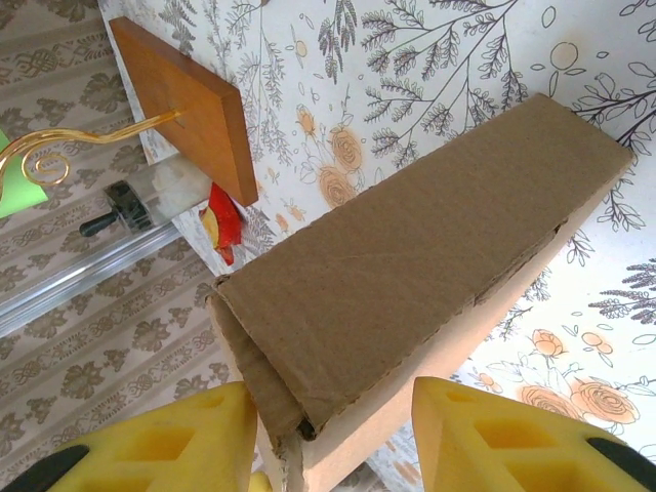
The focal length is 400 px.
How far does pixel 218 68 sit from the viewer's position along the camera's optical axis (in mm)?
323

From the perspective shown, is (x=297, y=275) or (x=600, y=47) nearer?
(x=297, y=275)

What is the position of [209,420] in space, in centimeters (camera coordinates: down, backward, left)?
(3.2, -7.2, 2.2)

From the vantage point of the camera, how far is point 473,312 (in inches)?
4.16

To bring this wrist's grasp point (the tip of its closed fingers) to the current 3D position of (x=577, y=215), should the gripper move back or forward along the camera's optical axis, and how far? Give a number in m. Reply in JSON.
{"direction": "forward", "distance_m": 0.031}

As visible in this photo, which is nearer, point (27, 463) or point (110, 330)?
point (27, 463)

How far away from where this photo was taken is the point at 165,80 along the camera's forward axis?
37.5 centimetres

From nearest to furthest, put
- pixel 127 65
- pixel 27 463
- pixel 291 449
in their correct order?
pixel 291 449, pixel 127 65, pixel 27 463

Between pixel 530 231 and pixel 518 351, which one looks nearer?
pixel 530 231

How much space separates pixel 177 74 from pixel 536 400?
0.372m

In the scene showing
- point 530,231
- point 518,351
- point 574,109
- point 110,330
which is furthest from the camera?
point 110,330

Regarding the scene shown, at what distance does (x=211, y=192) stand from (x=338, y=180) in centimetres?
23.6

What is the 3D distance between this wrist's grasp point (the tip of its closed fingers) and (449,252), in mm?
45

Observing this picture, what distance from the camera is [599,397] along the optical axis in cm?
20.6

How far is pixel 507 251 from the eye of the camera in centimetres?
10.2

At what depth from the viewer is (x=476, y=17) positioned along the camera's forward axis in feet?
0.496

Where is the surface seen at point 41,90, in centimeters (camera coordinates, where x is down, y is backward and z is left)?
(-19.6, -50.0, 36.6)

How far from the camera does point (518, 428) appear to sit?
0.071m

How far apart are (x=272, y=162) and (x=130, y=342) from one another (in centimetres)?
59.8

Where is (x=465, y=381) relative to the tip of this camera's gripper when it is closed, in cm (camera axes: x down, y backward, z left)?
(6.5, -20.3, -9.9)

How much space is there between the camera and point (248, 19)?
0.259 m

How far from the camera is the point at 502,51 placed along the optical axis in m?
0.151

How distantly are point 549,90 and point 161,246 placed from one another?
0.852m

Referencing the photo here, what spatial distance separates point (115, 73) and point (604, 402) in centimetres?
64.5

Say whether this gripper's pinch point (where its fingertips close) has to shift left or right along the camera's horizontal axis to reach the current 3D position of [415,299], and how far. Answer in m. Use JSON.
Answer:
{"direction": "right", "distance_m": 0.018}

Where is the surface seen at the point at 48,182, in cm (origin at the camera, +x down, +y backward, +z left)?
(-5.7, -36.0, 25.7)

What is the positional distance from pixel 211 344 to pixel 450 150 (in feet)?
2.471
